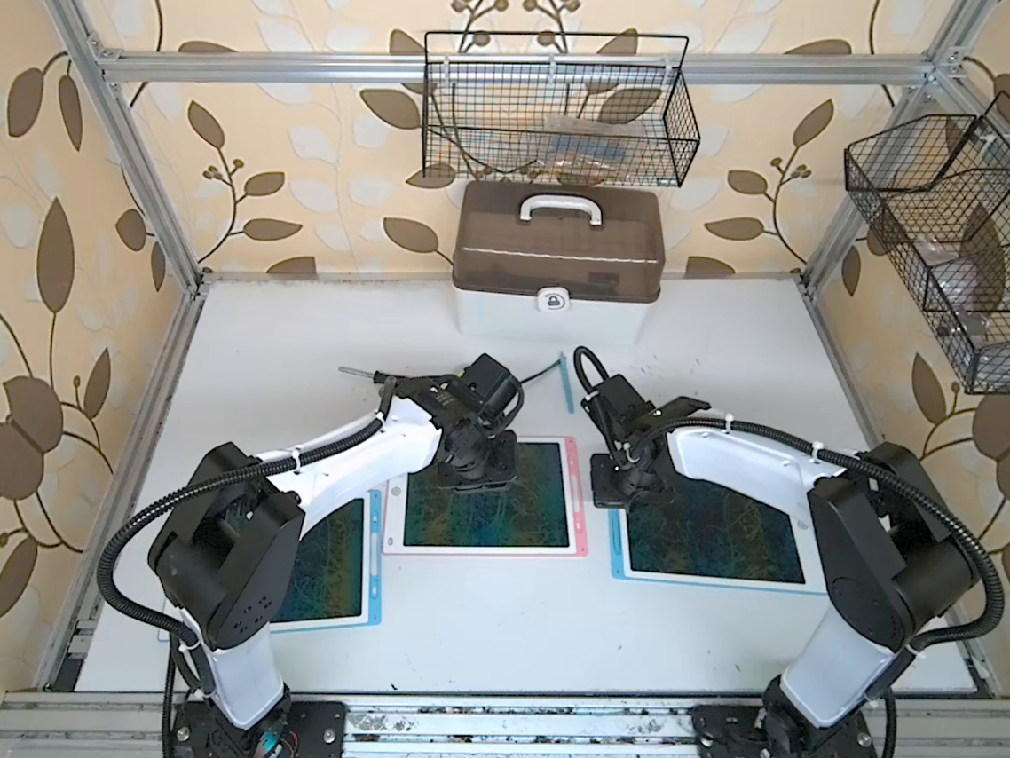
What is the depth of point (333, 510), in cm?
53.7
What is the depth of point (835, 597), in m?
0.51
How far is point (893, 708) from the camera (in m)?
0.71
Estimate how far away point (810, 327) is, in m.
1.16
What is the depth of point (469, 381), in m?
0.71
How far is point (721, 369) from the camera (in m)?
1.10
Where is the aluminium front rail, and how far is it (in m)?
(927, 738), 0.774 m
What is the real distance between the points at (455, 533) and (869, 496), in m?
0.54
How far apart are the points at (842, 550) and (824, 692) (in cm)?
22.1
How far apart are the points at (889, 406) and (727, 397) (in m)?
0.27
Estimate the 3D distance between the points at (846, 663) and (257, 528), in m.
0.51
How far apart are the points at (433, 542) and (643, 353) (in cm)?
48.4
